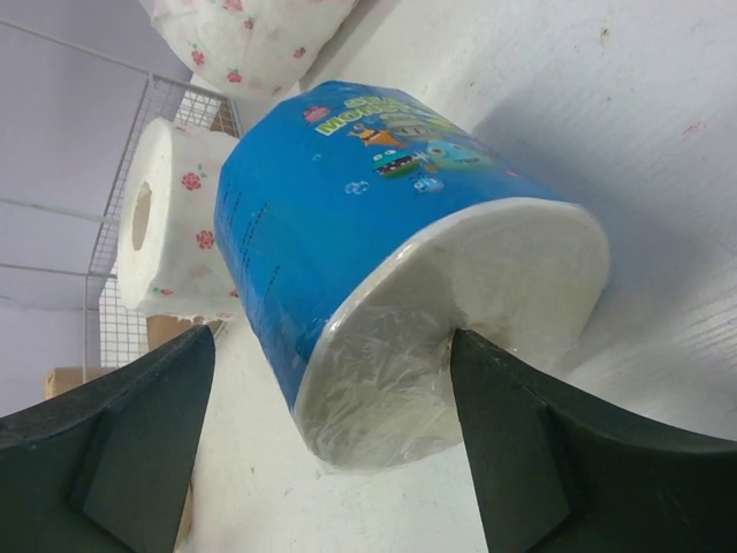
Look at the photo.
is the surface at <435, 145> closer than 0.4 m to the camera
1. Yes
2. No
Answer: 1
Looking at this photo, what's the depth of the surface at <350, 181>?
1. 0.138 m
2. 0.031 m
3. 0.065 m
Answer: 1
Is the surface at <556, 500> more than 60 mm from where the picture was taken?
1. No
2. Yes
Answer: 2
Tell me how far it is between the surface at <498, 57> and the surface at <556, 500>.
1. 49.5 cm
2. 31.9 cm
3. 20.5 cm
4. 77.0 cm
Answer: 3
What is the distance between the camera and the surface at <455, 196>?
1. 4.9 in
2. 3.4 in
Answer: 1
